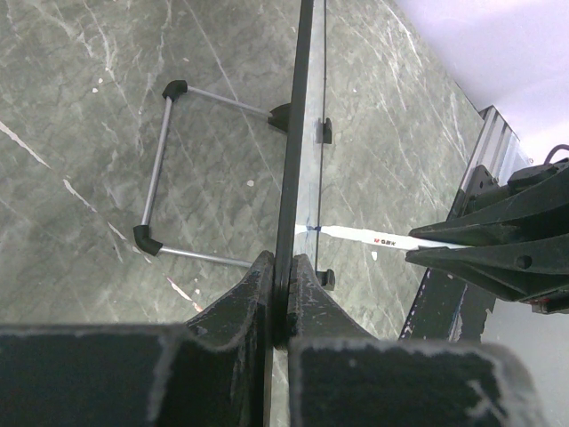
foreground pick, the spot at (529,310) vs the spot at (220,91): the spot at (220,91)
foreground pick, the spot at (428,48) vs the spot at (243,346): the spot at (243,346)
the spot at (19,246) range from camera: 247 millimetres
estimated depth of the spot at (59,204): 266 millimetres
